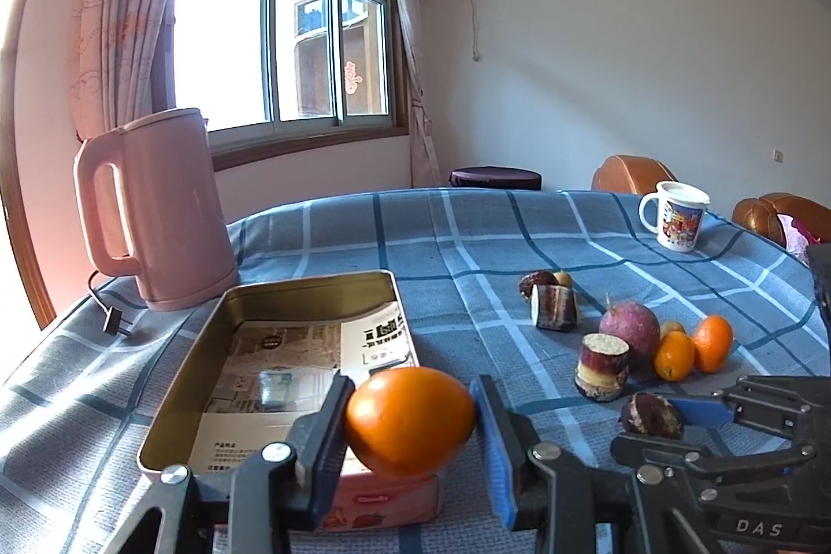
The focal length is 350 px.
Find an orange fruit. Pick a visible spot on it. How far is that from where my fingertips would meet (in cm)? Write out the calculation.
Where the fingertips would meet: pixel (411, 387), depth ≈ 13.1 cm
Orange fruit: pixel (408, 418), depth ≈ 8.9 cm
Ahead = object depth - fingertip depth = 8.9 - 13.1 = -4.2 cm
Right of the fingertips ≈ -0.1 cm
Down from the fingertips ≈ -0.3 cm
Straight-line distance = √(ahead² + right² + down²) = √((-4.2)² + (-0.1)² + (-0.3)²) = 4.2 cm
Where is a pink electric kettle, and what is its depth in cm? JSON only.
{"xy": [180, 258], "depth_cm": 34.0}
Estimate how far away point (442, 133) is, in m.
2.549
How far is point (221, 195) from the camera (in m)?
1.115
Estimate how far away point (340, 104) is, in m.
1.734
